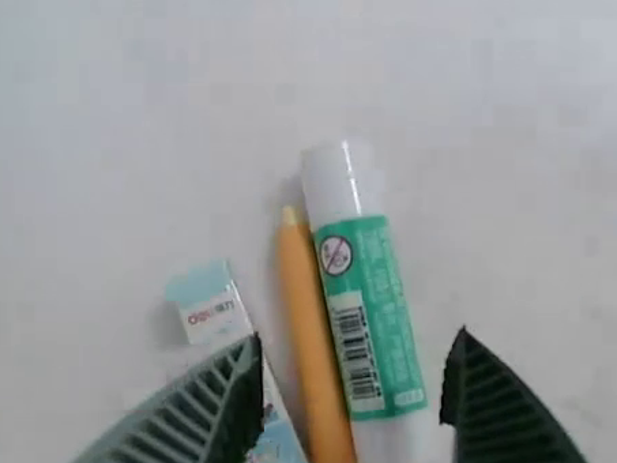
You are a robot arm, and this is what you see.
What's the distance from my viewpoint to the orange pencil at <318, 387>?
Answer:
148 mm
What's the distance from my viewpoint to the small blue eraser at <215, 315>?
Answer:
153 mm
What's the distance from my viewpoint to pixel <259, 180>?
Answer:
167 mm
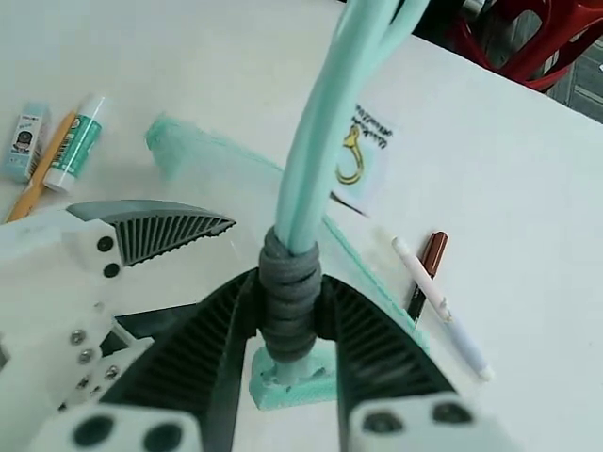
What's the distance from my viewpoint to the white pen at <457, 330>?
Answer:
364 mm
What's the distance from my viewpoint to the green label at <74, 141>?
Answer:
309 mm
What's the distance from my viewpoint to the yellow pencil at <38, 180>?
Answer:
304 mm
